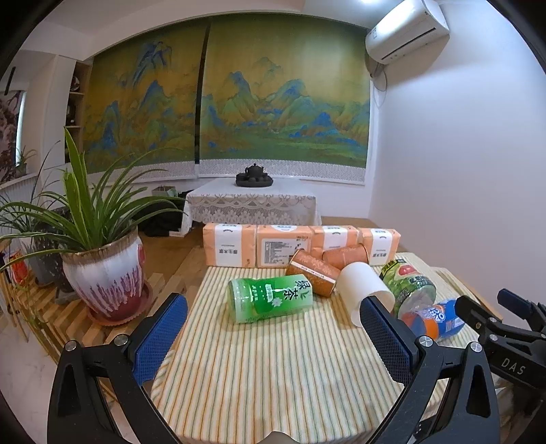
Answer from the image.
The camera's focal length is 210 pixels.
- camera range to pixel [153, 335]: 0.070 metres.
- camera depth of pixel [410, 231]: 1.236 metres.
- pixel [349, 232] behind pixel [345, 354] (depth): 0.201 metres.
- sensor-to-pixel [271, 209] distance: 1.105 metres.
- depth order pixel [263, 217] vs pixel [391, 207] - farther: Pixel [391, 207].
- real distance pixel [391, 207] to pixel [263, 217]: 1.060 metres.
